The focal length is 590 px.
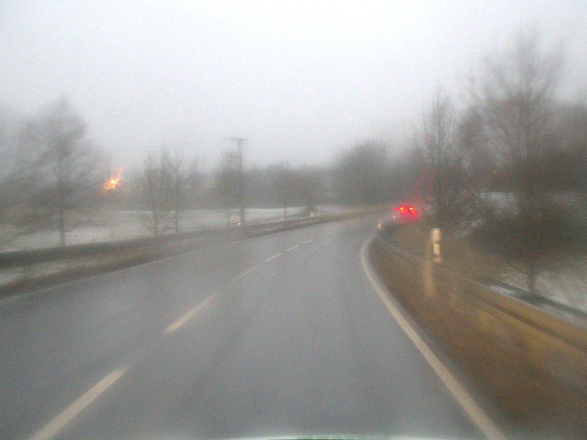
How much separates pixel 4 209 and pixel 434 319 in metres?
17.5

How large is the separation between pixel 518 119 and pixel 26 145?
16.6m

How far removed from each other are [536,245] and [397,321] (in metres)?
11.1

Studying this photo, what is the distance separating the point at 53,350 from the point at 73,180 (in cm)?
5103

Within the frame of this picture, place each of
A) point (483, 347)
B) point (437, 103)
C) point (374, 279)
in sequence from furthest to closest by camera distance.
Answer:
point (437, 103)
point (374, 279)
point (483, 347)

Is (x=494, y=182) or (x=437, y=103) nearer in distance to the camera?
(x=494, y=182)

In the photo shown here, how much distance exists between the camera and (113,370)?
5.83m

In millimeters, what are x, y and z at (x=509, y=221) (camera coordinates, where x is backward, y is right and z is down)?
(-17491, 6443, 38)

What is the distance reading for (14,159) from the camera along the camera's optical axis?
837 inches

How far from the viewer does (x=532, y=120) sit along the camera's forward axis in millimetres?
18538

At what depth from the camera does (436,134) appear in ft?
115

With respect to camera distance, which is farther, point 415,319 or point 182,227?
point 182,227

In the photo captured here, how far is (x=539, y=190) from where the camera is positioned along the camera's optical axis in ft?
56.8

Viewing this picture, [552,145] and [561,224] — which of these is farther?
[561,224]

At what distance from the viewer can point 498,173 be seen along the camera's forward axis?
19.2m

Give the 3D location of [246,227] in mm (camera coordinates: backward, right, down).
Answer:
(-35086, -2751, 422)

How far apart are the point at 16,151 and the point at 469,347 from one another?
60.4ft

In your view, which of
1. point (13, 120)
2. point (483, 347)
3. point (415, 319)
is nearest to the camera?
point (483, 347)

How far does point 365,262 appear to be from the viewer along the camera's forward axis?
20.6 m

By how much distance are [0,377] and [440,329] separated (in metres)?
5.58

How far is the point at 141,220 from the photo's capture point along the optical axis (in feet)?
118

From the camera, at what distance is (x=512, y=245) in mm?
18734

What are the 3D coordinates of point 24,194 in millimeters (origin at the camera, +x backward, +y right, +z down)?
(-21798, -9746, -884)
